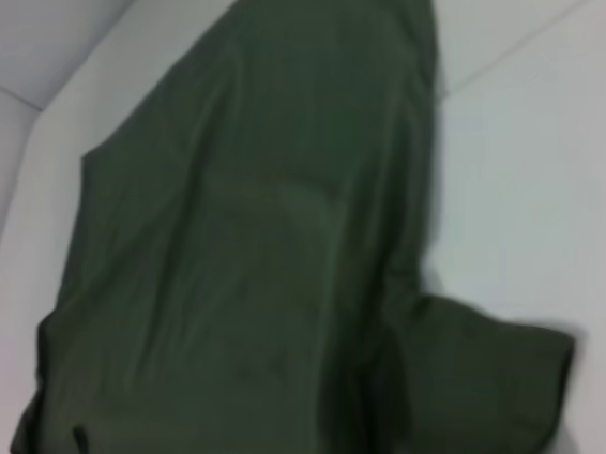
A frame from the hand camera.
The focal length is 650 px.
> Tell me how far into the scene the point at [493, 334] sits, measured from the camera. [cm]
29.3 cm
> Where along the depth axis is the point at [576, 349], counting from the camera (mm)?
265 mm
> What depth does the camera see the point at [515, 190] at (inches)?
12.6 in
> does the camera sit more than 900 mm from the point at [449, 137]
No
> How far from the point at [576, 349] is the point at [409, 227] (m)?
0.117 m
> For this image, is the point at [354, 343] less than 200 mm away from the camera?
No
